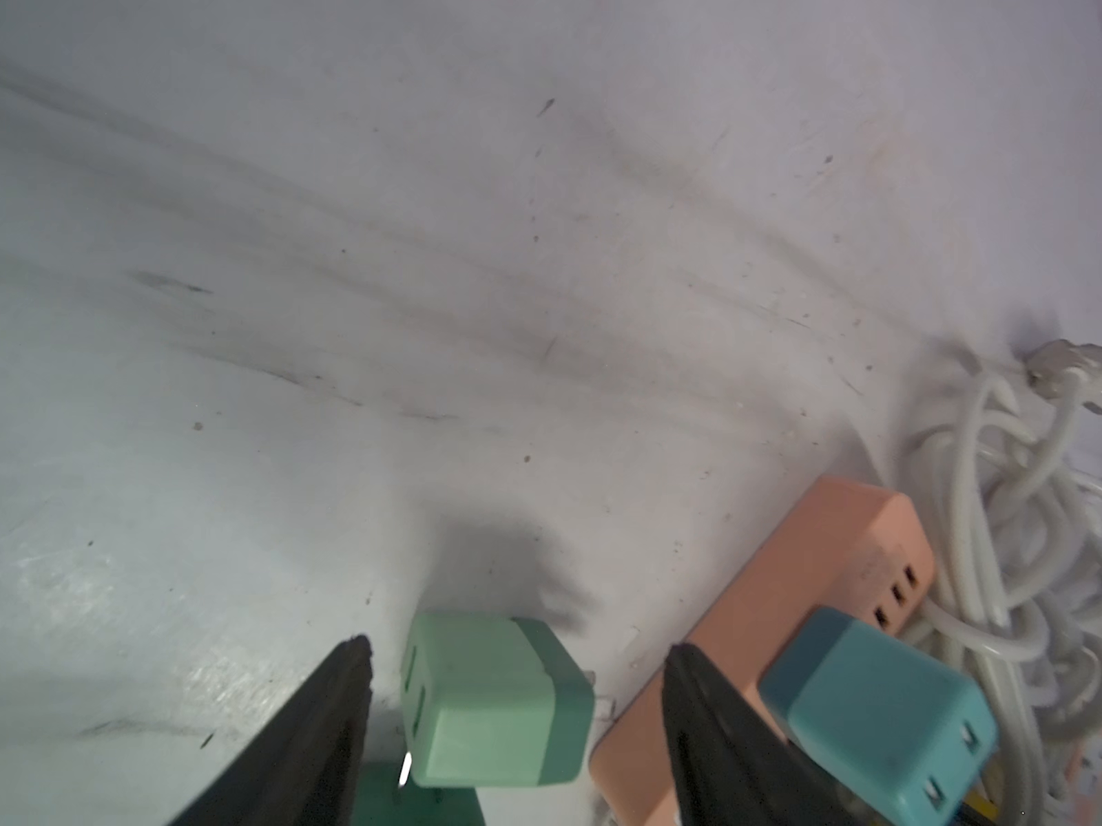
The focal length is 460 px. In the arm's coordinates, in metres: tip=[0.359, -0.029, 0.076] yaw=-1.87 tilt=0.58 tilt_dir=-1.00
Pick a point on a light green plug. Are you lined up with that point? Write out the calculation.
Light green plug: pixel (496, 701)
Where the gripper would land: (453, 566)
Offset right in the picture ≈ 0.002 m
Offset up in the picture ≈ -0.019 m
Picture right, in the arm's axes = (cos(yaw), sin(yaw)) = (cos(-1.87), sin(-1.87)) = (-0.295, -0.956)
Picture up, in the arm's axes = (-sin(yaw), cos(yaw)) = (0.956, -0.295)
Move = offset right · picture right + offset up · picture up = 0.002 · (-0.295, -0.956) + (-0.019) · (0.956, -0.295) = (-0.019, 0.004) m
Goal = tip + move = (0.359, -0.029) + (-0.019, 0.004) = (0.340, -0.025) m
Length of the move = √((-0.019)² + 0.004²) = 0.019 m
Lined up (within 0.02 m)? 0.019 < 0.02, so yes
